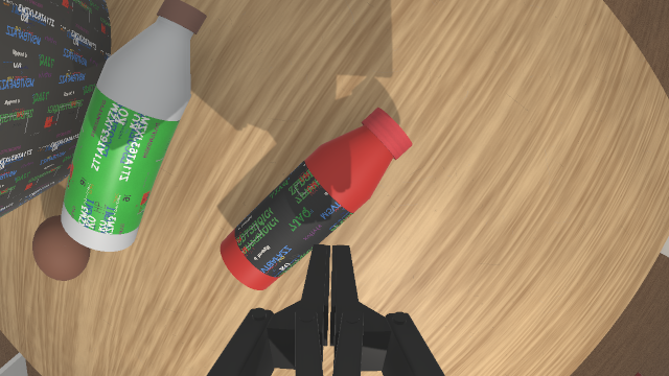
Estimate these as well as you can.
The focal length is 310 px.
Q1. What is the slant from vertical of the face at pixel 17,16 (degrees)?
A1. about 6 deg

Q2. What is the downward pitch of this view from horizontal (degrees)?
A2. about 79 deg

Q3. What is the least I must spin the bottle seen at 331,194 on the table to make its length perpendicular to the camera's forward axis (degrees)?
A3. about 43 deg

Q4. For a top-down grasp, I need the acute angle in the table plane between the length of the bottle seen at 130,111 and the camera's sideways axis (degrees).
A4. about 60 deg

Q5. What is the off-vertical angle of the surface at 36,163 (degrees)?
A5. about 7 deg

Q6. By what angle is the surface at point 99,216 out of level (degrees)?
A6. about 34 deg

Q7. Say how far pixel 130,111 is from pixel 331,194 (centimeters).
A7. about 12 cm

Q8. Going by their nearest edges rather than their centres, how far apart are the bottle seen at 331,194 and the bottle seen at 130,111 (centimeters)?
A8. about 6 cm

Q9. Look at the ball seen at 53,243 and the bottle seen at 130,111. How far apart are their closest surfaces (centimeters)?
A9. about 3 cm

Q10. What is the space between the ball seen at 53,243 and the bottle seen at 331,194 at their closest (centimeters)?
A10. about 13 cm

